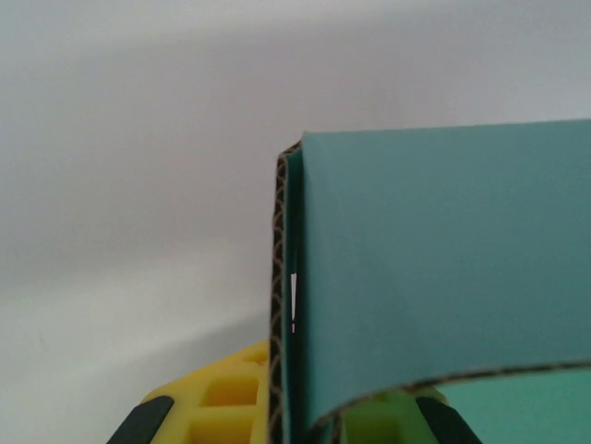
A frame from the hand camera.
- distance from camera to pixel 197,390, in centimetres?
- 6.6 cm or so.
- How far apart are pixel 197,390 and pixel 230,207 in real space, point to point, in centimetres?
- Just about 13.3 cm.
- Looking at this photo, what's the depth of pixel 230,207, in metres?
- Approximately 0.192 m.
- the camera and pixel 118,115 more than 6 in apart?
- Yep.
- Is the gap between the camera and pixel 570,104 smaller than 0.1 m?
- Nope.
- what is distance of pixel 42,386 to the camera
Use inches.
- 6.8 in.
